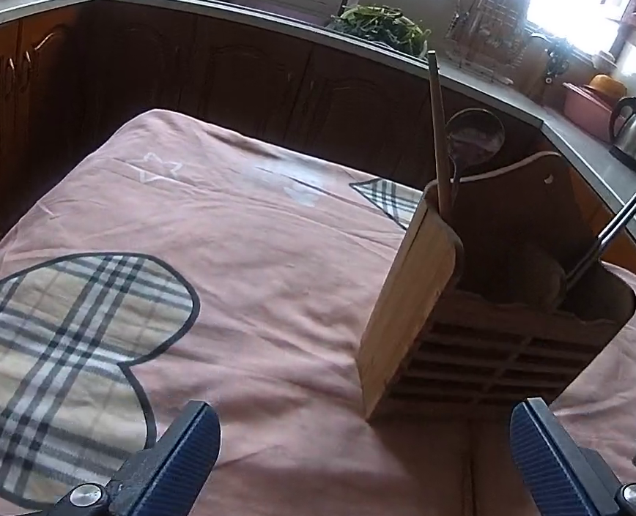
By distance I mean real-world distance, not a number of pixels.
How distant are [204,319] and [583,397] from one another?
333 mm

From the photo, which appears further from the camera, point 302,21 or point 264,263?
point 302,21

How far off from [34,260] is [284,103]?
3.567 ft

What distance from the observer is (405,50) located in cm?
130.4

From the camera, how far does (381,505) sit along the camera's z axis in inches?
8.99

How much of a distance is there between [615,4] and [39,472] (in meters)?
2.004

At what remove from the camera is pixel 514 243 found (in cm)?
26.7

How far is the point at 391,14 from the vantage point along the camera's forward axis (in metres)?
1.339

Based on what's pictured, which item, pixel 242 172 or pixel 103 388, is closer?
pixel 103 388

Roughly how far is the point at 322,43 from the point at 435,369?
112.1 centimetres

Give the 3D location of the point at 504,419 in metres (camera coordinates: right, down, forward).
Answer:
(0.137, 0.120, 0.301)

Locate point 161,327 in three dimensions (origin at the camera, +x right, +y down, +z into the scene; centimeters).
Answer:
(-10.5, 4.5, 28.7)

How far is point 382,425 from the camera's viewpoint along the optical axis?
0.907ft

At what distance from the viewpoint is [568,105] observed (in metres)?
1.486

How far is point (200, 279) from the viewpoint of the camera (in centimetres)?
33.4

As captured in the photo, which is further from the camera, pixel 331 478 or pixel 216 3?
pixel 216 3

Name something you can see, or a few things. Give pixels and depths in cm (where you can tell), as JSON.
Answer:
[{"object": "wooden utensil holder", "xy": [456, 317], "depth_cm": 22.4}, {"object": "wooden chopstick", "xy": [438, 126], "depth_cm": 22.0}, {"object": "sink", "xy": [280, 9]}, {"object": "spoon", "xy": [475, 137], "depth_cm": 22.5}, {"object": "pink heart-patterned tablecloth", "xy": [237, 258], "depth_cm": 36.6}]

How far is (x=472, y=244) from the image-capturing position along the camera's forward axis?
0.872ft
